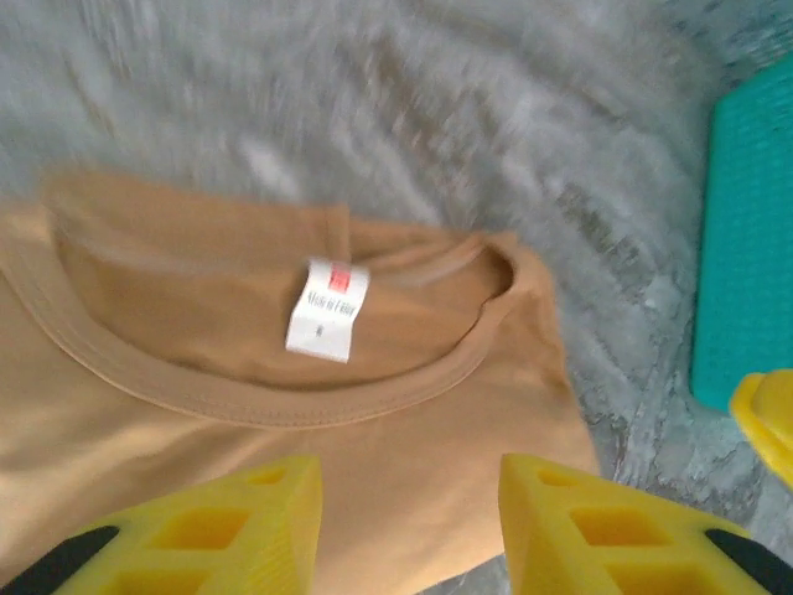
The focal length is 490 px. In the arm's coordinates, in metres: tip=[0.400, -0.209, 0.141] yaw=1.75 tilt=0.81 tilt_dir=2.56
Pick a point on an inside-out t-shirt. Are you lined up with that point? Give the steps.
Inside-out t-shirt: pixel (186, 409)
Spot straight below the gripper: (263, 427)
Offset right in the picture: about -0.023 m
Offset up in the picture: about 0.006 m
Picture right, in the arm's axes = (cos(yaw), sin(yaw)) = (cos(1.75), sin(1.75)) = (-0.178, 0.984)
Picture up, in the arm's axes = (-sin(yaw), cos(yaw)) = (-0.984, -0.178)
Move = offset right * picture right + offset up * picture up = -0.023 * (-0.178, 0.984) + 0.006 * (-0.984, -0.178) = (-0.002, -0.024) m
New position = tip + move = (0.400, -0.209) + (-0.002, -0.024) = (0.398, -0.233) m
Length of the move = sqrt((-0.002)^2 + (-0.024)^2) = 0.024 m
Lined up (within 0.02 m)? 0.024 >= 0.02, so no
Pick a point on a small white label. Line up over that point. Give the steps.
Small white label: pixel (327, 309)
Spot straight below the gripper: (263, 427)
Offset right in the picture: about 0.022 m
Offset up in the picture: about 0.040 m
Picture right, in the arm's axes = (cos(yaw), sin(yaw)) = (cos(1.75), sin(1.75)) = (-0.178, 0.984)
Picture up, in the arm's axes = (-sin(yaw), cos(yaw)) = (-0.984, -0.178)
Move = offset right * picture right + offset up * picture up = 0.022 * (-0.178, 0.984) + 0.040 * (-0.984, -0.178) = (-0.043, 0.015) m
New position = tip + move = (0.400, -0.209) + (-0.043, 0.015) = (0.357, -0.194) m
Length of the move = sqrt((-0.043)^2 + 0.015^2) = 0.046 m
Lined up already (within 0.02 m)? 0.046 >= 0.02, so no
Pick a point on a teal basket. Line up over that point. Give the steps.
Teal basket: pixel (750, 248)
Spot straight below the gripper: (263, 427)
Offset right in the picture: about 0.363 m
Offset up in the picture: about 0.099 m
Picture right, in the arm's axes = (cos(yaw), sin(yaw)) = (cos(1.75), sin(1.75)) = (-0.178, 0.984)
Picture up, in the arm's axes = (-sin(yaw), cos(yaw)) = (-0.984, -0.178)
Move = offset right * picture right + offset up * picture up = 0.363 * (-0.178, 0.984) + 0.099 * (-0.984, -0.178) = (-0.162, 0.340) m
New position = tip + move = (0.400, -0.209) + (-0.162, 0.340) = (0.238, 0.131) m
Length of the move = sqrt((-0.162)^2 + 0.340^2) = 0.377 m
Lined up already (within 0.02 m)? 0.377 >= 0.02, so no
